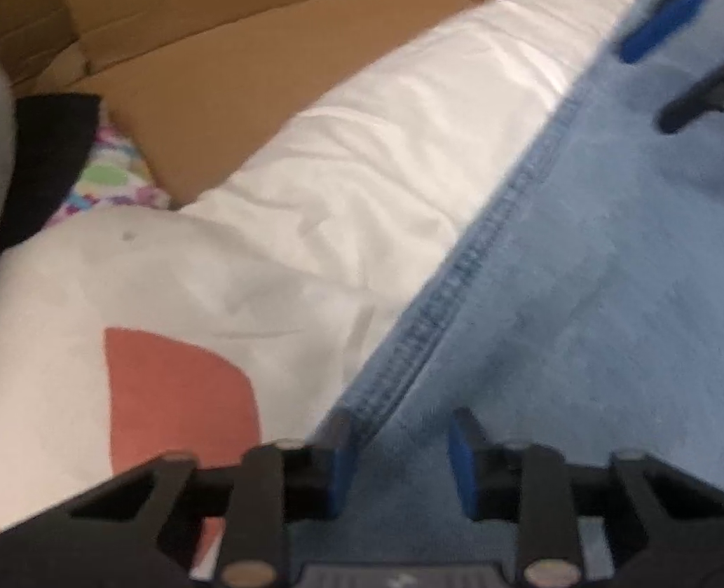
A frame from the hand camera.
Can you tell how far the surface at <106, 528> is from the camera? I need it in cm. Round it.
7 cm.
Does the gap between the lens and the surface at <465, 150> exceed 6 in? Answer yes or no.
Yes.
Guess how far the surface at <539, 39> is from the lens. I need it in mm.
308 mm.
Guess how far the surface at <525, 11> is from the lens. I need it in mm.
325 mm.
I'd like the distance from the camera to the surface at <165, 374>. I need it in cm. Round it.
15 cm.
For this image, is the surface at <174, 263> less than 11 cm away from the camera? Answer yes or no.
No.
